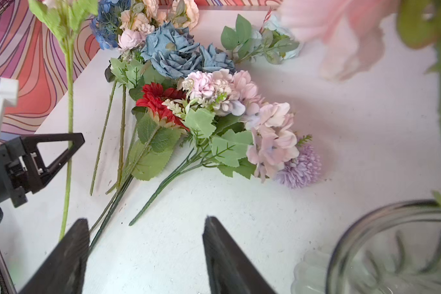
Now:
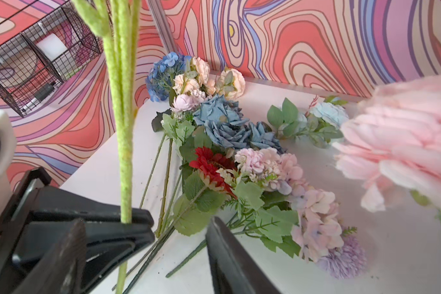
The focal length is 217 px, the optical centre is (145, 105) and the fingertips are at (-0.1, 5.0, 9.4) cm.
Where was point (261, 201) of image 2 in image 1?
[213, 127]
